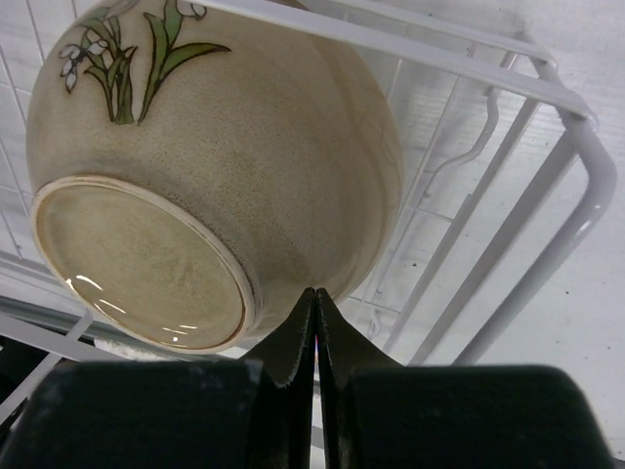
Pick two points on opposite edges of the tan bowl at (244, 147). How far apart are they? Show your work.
True size ≈ 14.6 cm
Opposite edges: (27, 136), (390, 231)
Size in the image = √((390 - 27)² + (231 - 136)²) = 375 px
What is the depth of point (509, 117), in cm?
20.0
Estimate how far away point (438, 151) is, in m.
0.222
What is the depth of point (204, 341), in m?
0.159
